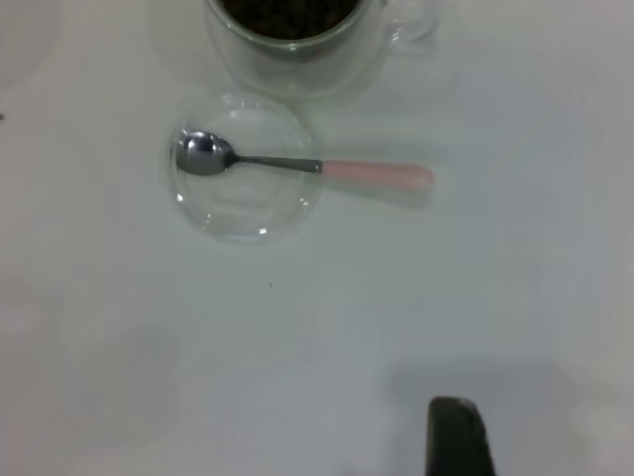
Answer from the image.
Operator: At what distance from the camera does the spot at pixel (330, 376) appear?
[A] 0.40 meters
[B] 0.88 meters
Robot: A
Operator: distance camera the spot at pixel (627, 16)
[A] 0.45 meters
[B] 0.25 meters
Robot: A
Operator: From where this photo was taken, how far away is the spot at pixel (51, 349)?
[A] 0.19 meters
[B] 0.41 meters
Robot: B
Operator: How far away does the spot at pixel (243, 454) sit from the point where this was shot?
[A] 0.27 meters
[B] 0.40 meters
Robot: B
